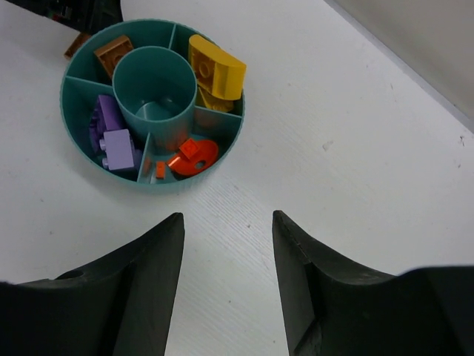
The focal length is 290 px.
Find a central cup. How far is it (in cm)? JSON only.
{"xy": [153, 81], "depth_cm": 26.6}
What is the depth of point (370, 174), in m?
0.38
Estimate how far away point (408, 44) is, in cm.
43.4
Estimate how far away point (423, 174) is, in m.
0.40
